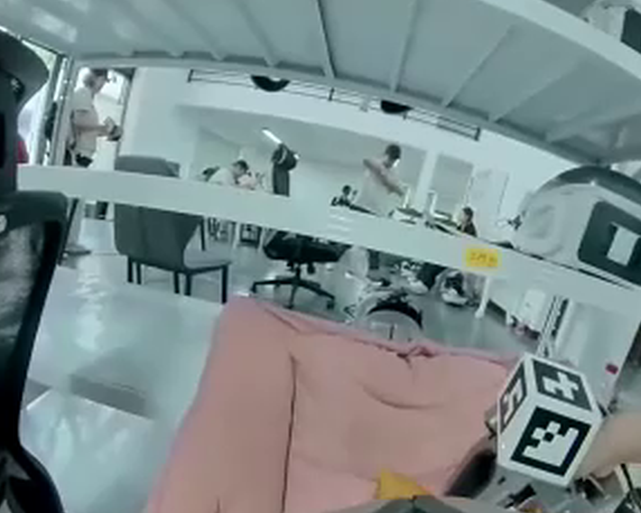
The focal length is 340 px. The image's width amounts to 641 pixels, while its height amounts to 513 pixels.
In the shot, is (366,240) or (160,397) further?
(160,397)

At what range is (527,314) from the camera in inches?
115.75

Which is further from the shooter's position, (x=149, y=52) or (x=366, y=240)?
(x=149, y=52)

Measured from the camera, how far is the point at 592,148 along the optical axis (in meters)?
0.884

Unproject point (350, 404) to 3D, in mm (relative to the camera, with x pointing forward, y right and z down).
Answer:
(478, 40, 222)

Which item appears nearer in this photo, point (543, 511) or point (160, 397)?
point (543, 511)

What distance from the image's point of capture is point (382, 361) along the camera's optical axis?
50.5 centimetres

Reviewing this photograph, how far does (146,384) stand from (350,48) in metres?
0.906

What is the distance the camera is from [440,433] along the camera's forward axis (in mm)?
456

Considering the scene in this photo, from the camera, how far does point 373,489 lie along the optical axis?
17.86 inches

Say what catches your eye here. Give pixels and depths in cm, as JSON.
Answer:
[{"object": "pink chair", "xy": [299, 420], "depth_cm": 49.1}]

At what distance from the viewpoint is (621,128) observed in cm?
66.3

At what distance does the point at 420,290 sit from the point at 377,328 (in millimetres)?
3090

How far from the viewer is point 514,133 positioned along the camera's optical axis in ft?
3.253

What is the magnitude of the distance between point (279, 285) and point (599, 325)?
7.807ft

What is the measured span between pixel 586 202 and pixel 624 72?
279mm

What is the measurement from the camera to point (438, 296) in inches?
153.75

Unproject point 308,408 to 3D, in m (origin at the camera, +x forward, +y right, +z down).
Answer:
(0.491, -0.026, 0.231)
